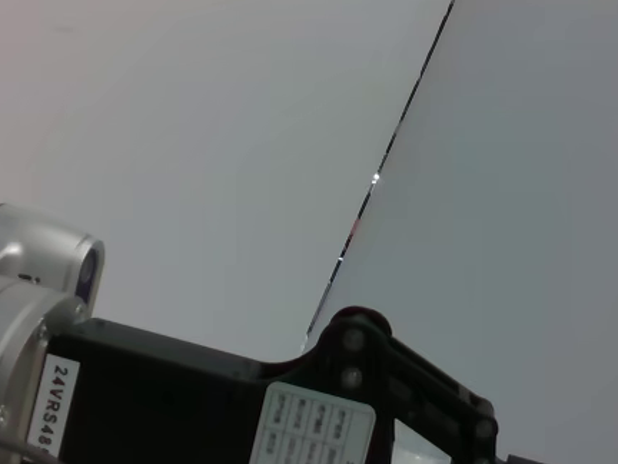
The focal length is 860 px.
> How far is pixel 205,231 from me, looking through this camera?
81.3 cm
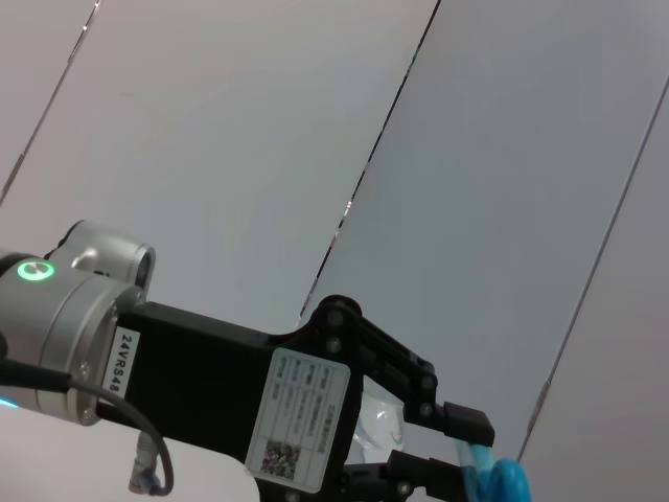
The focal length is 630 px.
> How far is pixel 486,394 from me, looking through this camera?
62.2 cm
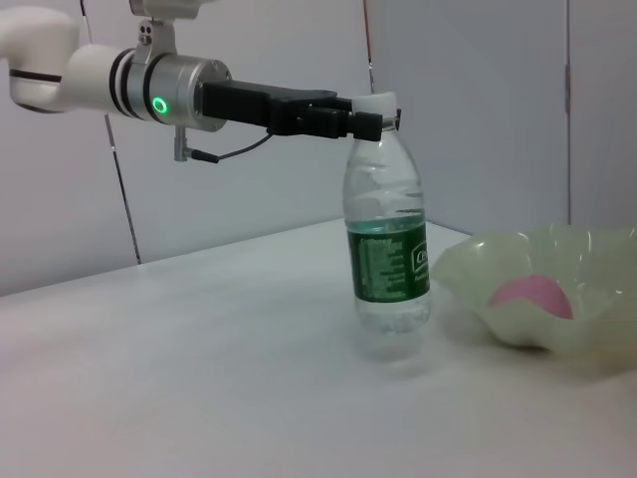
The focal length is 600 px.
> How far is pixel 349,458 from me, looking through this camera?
38.3 cm
